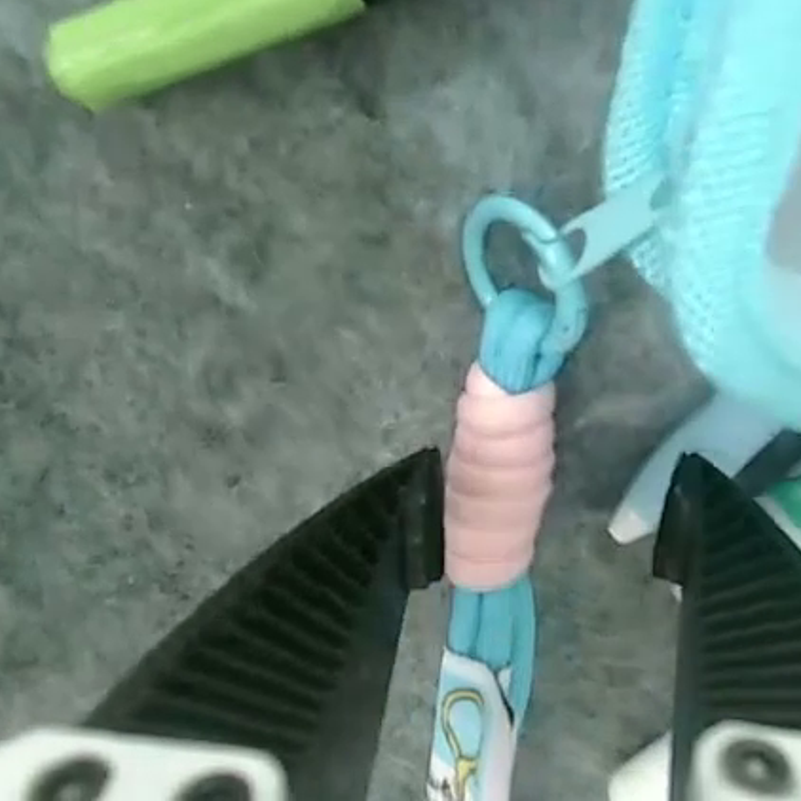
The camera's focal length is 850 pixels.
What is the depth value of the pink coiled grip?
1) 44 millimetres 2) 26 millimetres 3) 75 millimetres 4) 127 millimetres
4) 127 millimetres
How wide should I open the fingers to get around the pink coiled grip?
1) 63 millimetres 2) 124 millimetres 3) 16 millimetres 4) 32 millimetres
3) 16 millimetres
